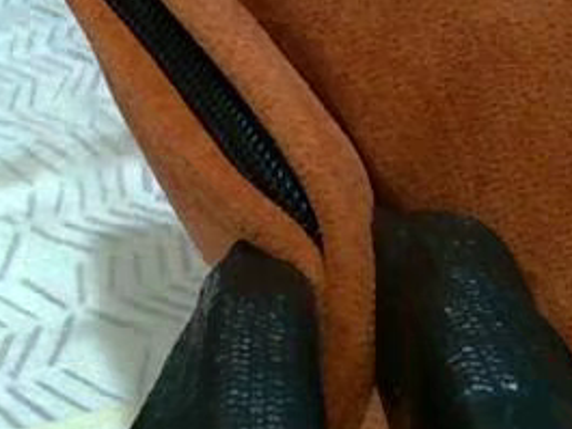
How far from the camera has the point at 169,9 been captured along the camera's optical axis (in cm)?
9.6

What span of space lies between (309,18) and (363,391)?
4.2cm

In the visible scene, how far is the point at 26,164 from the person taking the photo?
544 mm

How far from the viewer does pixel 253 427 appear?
0.063 m

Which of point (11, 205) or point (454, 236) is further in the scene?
point (11, 205)

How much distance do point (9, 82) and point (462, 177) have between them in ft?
1.859

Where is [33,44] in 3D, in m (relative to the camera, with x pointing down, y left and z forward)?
(-0.128, 0.190, 0.652)

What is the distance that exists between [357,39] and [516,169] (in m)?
0.023

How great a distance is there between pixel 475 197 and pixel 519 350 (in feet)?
0.103

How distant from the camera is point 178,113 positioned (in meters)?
0.096

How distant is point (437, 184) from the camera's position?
0.096 m

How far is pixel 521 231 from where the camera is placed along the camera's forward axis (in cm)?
9.5

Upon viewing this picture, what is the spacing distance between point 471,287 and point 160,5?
1.91 inches

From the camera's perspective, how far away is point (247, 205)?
0.289 ft

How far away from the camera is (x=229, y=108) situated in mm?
92

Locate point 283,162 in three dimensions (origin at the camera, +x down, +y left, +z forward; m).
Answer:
(-0.005, 0.000, 0.088)

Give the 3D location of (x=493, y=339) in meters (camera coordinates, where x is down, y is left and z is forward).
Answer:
(0.010, -0.016, 0.068)

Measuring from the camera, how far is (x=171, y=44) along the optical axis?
9.7cm

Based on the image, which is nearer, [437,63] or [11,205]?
[437,63]

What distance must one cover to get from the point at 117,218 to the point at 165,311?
7.8cm
